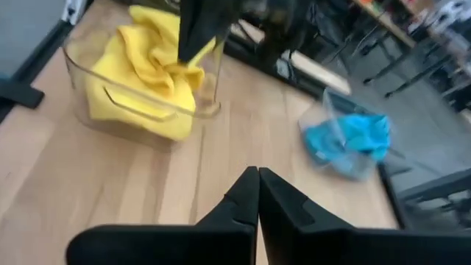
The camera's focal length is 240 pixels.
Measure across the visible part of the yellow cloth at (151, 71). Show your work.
Physical size ≈ 15.3 cm
Opposite edges: (100, 57), (200, 85)
Apparent size = √((200 − 100)² + (85 − 57)²) = 104 px
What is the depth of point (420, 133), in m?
3.397
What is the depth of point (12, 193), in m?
0.226
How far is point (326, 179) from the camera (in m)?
0.491
